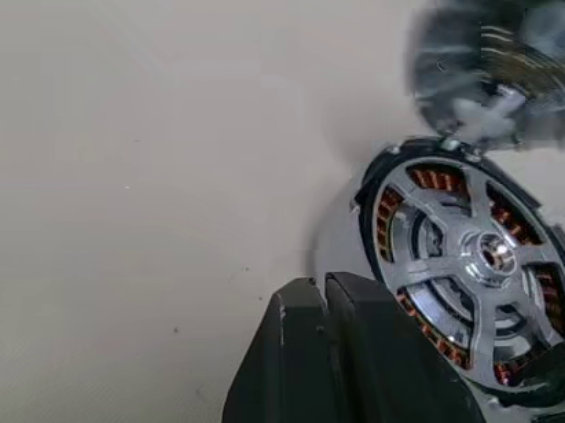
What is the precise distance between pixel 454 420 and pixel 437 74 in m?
0.137

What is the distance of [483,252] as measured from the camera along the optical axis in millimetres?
187

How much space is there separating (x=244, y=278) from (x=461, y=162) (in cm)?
9.3

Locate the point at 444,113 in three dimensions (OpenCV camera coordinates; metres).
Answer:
(0.055, -0.033, 0.189)

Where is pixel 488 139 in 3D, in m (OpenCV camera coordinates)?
(0.072, -0.025, 0.192)

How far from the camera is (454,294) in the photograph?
0.570 ft

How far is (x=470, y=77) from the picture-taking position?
174 mm

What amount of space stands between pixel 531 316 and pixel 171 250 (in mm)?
120

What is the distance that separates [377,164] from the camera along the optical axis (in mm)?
187

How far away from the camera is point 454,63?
0.567ft

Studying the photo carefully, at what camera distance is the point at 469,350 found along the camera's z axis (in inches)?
6.58

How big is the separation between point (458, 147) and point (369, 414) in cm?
15.3

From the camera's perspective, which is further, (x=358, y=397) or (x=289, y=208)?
(x=289, y=208)

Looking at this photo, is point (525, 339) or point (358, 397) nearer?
point (358, 397)

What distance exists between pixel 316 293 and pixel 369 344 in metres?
0.020

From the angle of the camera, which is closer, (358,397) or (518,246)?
(358,397)

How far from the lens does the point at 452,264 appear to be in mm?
179

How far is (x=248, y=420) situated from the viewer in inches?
2.52

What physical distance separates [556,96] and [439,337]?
0.270ft

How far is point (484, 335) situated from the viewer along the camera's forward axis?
0.171 meters

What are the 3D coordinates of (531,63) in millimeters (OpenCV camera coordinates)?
(74, -44, 165)
